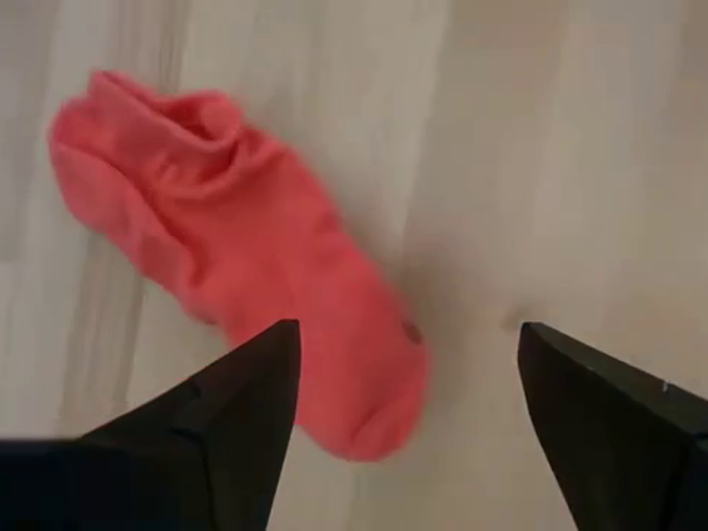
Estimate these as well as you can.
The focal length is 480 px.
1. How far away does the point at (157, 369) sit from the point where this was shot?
It's roughly 207 mm from the lens.
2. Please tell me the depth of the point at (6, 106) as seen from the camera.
Around 197 mm.
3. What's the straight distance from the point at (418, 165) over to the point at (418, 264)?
Around 41 mm.
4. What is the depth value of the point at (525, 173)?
200 mm.
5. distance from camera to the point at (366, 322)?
It's about 173 mm away.
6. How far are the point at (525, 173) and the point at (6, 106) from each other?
Roughly 216 mm in a straight line.
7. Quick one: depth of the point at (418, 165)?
I'd estimate 199 mm.
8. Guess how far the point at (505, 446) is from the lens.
Maybe 209 mm.
